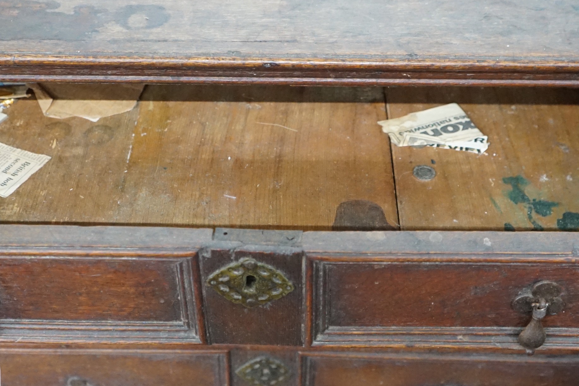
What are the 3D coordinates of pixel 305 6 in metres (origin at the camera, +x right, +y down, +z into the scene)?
(0.02, -0.22, 0.99)

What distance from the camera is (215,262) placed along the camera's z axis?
89cm

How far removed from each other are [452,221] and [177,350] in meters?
0.41

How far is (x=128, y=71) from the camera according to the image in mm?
933

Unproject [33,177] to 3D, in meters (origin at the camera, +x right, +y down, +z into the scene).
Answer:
(-0.35, -0.02, 1.13)

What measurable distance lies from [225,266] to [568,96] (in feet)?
2.21

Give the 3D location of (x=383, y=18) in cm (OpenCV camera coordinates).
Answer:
(11, -20, 98)

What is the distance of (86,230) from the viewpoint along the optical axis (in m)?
0.88

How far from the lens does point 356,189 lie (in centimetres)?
112

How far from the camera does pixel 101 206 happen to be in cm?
109

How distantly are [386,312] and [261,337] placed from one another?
16 cm

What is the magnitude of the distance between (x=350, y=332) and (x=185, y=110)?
457 millimetres

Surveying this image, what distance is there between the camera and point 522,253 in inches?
34.2

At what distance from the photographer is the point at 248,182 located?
113cm

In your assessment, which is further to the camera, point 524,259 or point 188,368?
point 188,368

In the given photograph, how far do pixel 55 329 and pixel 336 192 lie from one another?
40 centimetres

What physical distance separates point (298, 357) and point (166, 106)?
0.42 metres

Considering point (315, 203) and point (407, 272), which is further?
point (315, 203)

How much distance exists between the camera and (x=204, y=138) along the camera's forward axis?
1196 mm

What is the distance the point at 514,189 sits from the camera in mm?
1132

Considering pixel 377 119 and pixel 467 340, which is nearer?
pixel 467 340
